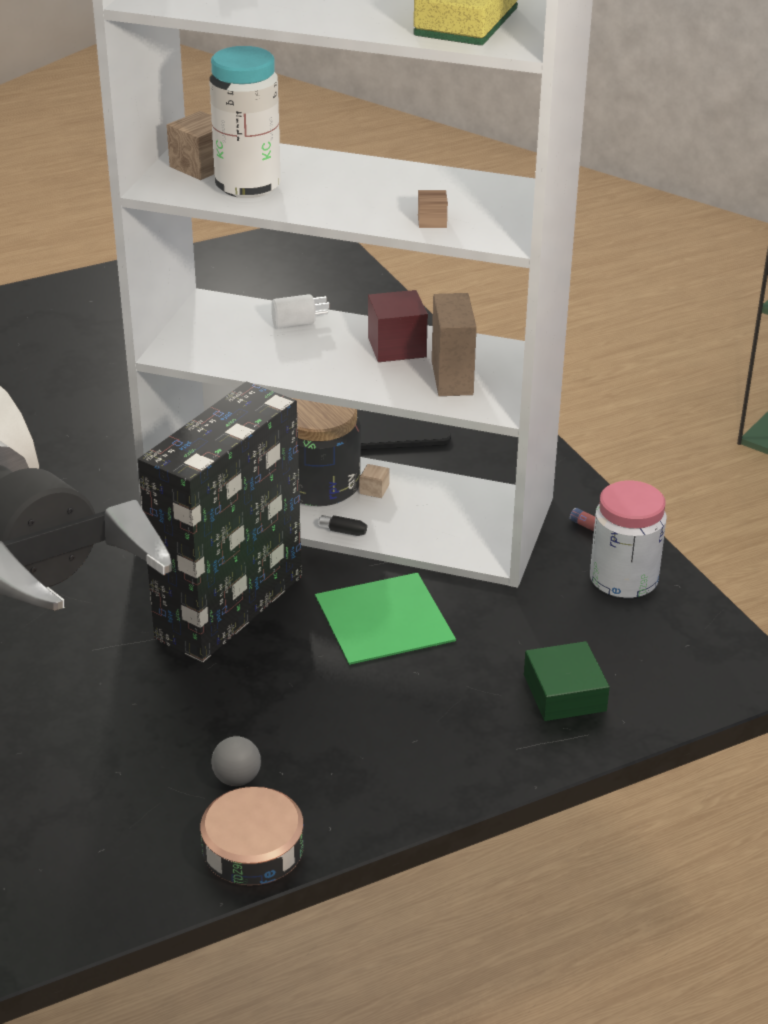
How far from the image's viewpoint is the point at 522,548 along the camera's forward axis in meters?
1.716

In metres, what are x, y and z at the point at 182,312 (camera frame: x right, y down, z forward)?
(-0.209, -0.207, 1.796)

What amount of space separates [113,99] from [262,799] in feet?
2.090

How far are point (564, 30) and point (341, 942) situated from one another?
1469mm

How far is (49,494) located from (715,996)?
147.2 centimetres

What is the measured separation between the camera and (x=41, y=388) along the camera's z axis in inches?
79.80

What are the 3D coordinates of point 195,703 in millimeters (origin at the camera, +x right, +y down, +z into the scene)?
(-174, 177, 1594)

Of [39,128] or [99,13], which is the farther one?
[39,128]

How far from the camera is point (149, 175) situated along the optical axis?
1647 millimetres

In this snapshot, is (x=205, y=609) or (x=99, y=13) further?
(x=205, y=609)

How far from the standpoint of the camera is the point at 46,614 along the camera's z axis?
1695 millimetres

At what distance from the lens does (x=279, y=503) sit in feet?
5.439

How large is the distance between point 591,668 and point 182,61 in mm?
3884

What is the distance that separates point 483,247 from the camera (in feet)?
5.035

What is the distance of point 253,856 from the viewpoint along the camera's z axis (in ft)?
4.589

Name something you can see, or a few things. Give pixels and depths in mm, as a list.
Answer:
- cube (397, 326): 1699 mm
- charger (297, 310): 1756 mm

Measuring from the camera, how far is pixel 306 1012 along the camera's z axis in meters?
2.373

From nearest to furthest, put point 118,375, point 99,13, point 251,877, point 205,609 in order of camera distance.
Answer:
1. point 251,877
2. point 99,13
3. point 205,609
4. point 118,375
